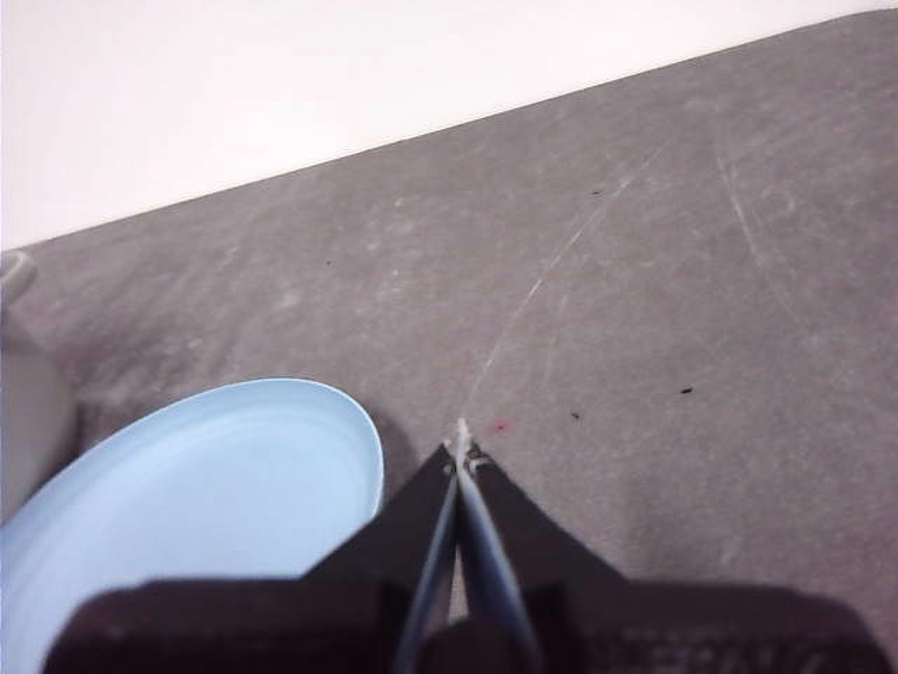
What's the fingertip-to-target distance if the target is the plate located at (198, 492)? -> 24.0cm.
